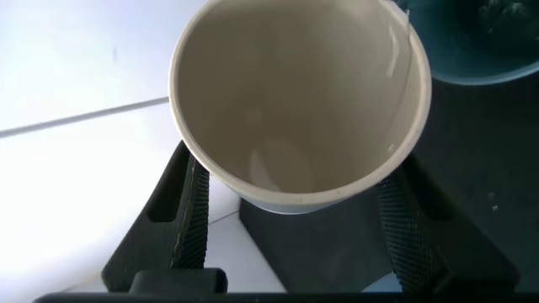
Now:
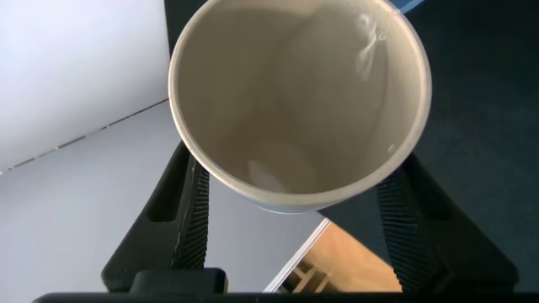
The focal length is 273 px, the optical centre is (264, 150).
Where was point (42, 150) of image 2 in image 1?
hidden
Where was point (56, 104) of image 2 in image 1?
hidden
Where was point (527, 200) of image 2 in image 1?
out of view
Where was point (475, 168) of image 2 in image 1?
out of view
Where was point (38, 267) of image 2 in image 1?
out of view
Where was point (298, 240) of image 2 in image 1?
out of view
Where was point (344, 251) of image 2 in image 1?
out of view
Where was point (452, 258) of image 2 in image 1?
on the gripper
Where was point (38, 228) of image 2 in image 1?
out of view
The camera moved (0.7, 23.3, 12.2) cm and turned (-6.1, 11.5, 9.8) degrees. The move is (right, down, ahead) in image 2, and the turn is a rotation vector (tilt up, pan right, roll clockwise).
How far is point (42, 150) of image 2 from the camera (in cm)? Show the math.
Match in image 1: hidden, so can't triangulate
Estimated depth ≈ 45.4 cm
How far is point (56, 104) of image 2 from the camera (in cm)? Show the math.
Match in image 1: hidden, so can't triangulate
Estimated depth ≈ 42.3 cm
